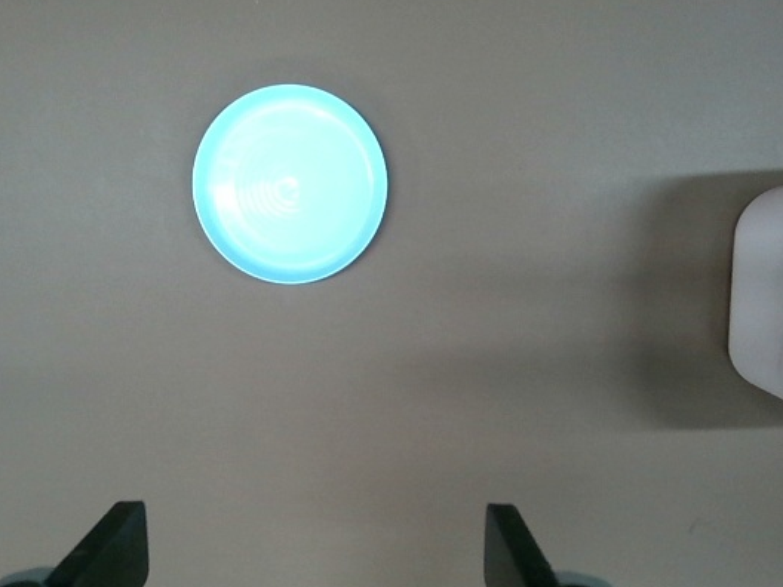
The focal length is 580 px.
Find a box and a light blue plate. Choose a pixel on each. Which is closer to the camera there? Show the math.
Box: at (777, 307), depth: about 47.8 cm
Light blue plate: at (291, 184), depth: about 55.5 cm
Comparison: 47.8 < 55.5
Answer: box
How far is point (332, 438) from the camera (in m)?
0.60
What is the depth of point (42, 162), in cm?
56.3
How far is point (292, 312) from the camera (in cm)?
58.0
